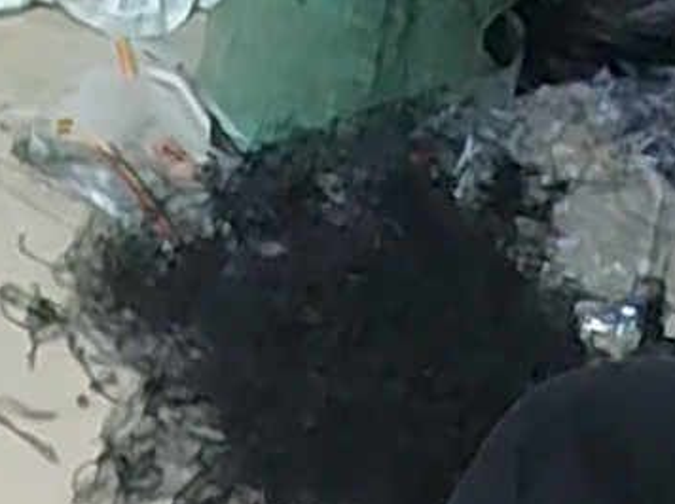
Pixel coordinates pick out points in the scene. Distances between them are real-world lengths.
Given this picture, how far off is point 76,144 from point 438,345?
34.4cm

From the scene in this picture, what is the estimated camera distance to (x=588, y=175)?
38.42 inches

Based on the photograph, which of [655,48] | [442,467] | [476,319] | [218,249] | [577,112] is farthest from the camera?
[655,48]

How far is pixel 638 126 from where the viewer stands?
102.1cm

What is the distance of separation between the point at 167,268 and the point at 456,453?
249 mm

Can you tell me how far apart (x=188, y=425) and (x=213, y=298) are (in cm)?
10.2

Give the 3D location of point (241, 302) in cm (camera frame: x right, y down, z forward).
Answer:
(-5.9, 3.1, 84.1)

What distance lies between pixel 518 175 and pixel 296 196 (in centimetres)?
15.3

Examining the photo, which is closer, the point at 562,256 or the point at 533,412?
the point at 533,412

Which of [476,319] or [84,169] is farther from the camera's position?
[84,169]

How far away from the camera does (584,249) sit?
92.1cm

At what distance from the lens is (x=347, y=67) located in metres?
0.930

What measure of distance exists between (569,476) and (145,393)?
410 millimetres

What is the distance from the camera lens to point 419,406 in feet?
2.412

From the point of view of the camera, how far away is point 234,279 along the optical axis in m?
0.865

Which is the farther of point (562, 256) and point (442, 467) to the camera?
point (562, 256)

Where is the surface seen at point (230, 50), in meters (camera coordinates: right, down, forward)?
(-0.076, -0.144, 0.973)

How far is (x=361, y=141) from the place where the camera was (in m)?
0.917

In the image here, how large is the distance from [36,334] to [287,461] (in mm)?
195

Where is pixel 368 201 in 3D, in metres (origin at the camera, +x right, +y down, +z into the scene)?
(0.020, -0.032, 0.877)

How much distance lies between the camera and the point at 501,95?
3.242 feet

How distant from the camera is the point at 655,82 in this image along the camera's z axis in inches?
41.69

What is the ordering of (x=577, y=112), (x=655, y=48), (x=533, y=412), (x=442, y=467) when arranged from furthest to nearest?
(x=655, y=48), (x=577, y=112), (x=442, y=467), (x=533, y=412)
